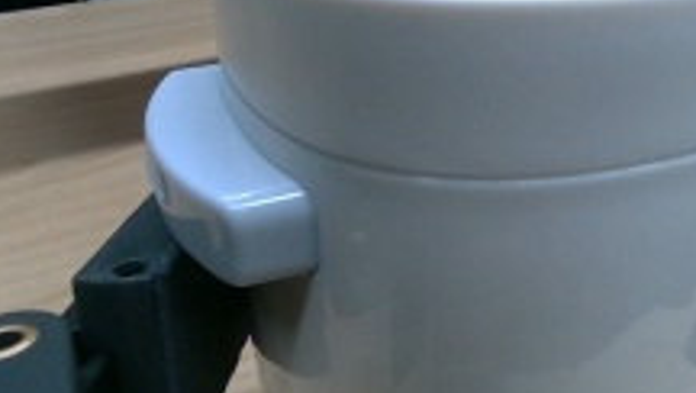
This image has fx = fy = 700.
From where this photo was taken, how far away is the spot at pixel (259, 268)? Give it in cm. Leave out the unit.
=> 6.4
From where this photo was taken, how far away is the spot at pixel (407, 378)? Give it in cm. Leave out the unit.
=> 6.7
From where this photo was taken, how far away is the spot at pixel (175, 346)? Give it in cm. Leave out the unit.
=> 7.3
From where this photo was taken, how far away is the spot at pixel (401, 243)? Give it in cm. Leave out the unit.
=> 6.0
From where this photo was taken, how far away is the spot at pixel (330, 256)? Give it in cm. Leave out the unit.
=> 6.5
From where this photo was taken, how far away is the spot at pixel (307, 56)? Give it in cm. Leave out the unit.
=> 5.7
